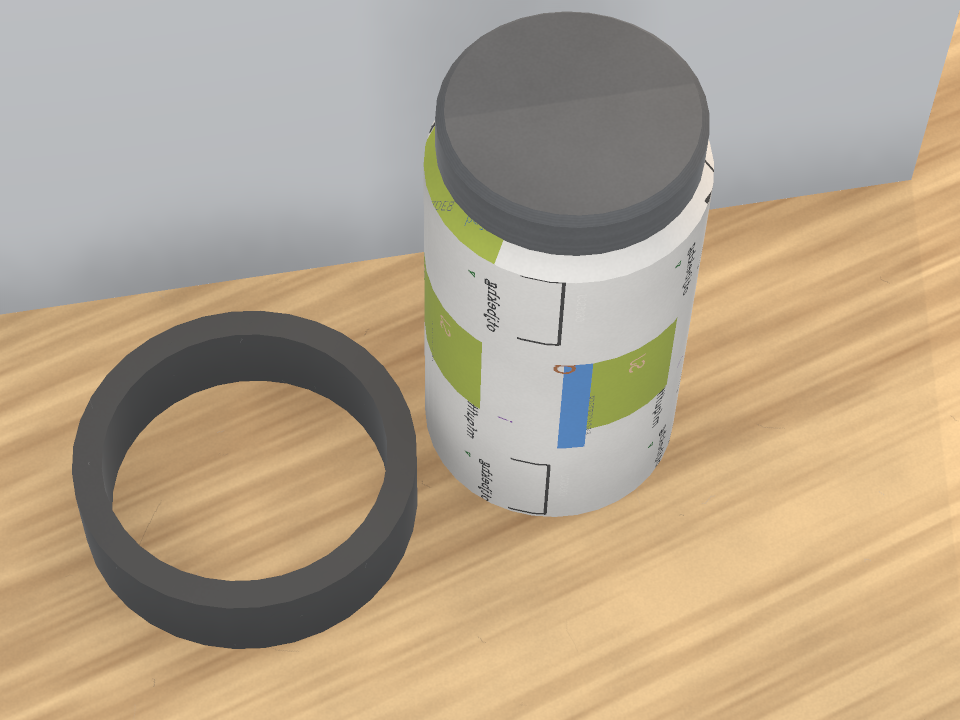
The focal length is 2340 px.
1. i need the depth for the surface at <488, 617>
~62.4 centimeters
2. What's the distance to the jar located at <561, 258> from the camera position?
~53.9 centimeters
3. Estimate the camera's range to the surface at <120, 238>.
~65.4 centimeters
